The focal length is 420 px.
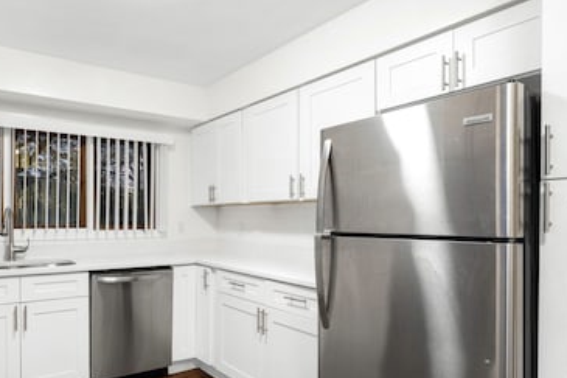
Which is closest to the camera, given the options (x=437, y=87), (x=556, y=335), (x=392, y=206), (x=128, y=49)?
(x=556, y=335)

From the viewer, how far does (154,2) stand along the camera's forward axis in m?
2.33

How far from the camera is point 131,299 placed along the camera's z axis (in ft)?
9.55

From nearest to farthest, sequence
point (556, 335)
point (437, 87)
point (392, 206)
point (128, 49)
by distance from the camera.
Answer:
point (556, 335) → point (392, 206) → point (437, 87) → point (128, 49)

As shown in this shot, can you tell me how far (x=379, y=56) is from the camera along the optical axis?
2.48 metres

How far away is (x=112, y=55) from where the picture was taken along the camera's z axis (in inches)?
117

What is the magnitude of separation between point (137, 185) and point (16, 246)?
46.1 inches

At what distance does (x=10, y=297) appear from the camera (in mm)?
2371

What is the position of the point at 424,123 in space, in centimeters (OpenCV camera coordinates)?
(51, -24, 174)

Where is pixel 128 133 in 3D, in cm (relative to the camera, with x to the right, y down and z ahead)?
(-140, -50, 353)

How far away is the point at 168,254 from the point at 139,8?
218 cm

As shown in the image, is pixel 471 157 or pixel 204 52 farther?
pixel 204 52

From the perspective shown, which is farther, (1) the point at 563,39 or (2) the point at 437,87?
(2) the point at 437,87

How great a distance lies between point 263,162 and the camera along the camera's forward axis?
319 centimetres

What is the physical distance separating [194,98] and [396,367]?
2.83 meters

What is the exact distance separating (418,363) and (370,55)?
1.62m

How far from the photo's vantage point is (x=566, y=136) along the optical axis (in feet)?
5.02

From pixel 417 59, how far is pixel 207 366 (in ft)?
8.52

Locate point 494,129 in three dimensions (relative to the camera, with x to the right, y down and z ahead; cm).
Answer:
(67, -19, 157)

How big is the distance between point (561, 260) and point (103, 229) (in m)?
3.10

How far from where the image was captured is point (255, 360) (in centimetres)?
274

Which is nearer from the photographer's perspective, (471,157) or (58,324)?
(471,157)

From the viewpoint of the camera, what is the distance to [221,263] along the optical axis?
3160mm
